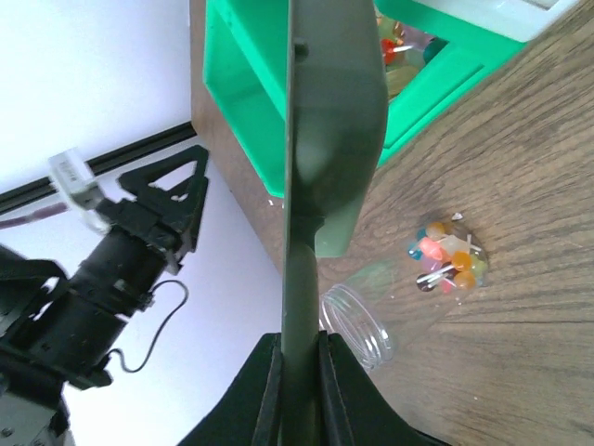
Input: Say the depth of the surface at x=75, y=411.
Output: 66 cm
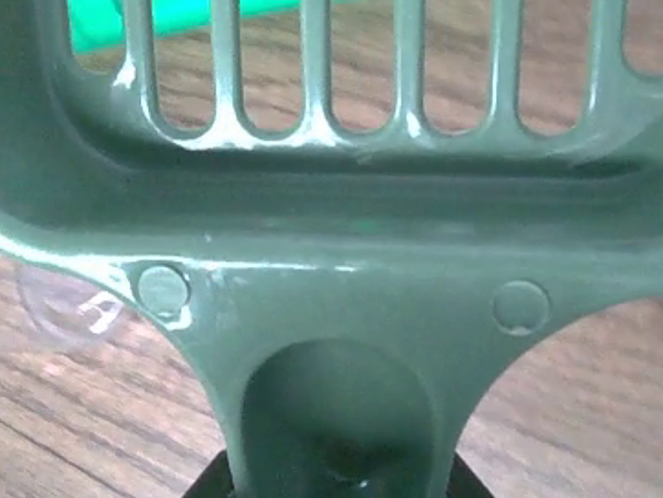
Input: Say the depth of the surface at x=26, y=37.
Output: 8 cm
